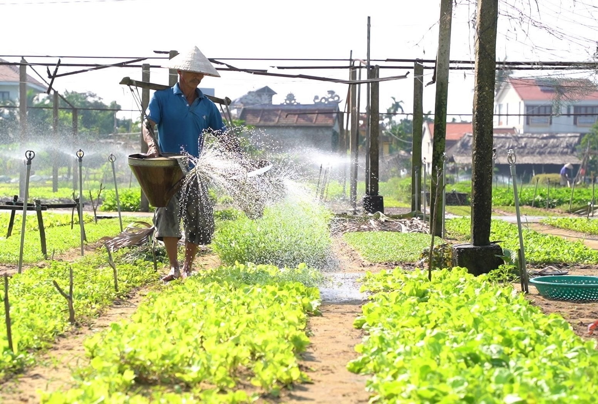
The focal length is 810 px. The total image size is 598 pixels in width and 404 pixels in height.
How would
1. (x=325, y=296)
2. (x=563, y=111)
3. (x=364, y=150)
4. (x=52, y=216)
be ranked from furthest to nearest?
1. (x=563, y=111)
2. (x=364, y=150)
3. (x=52, y=216)
4. (x=325, y=296)

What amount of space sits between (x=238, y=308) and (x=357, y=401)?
149 centimetres

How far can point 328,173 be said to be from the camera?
69.7 feet

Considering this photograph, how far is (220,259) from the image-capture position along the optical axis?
9016 mm

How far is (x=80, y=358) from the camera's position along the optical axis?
4414 millimetres

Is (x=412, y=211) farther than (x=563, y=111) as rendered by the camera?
No

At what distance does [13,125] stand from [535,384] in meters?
42.9

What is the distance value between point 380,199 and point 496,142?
35188 mm

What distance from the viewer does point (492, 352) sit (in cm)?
378

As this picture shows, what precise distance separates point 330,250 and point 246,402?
6.59 metres

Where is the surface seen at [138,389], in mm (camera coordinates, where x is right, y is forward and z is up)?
(-733, 3684, -851)

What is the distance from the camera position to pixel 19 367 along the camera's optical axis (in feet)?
13.8

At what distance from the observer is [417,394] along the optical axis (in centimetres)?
319

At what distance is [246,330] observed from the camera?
4.47 metres

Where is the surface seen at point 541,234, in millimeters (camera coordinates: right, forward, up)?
(3765, 12570, -512)

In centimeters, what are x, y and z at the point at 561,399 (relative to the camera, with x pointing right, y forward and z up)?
(101, 310, -76)

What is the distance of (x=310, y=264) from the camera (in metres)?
8.84

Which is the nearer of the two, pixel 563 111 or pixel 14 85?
pixel 14 85

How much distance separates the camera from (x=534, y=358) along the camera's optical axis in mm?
3885

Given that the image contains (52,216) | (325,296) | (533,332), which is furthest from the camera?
(52,216)

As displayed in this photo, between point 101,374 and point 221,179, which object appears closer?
point 101,374

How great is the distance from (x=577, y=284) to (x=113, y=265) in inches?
150

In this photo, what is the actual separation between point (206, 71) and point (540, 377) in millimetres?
5017
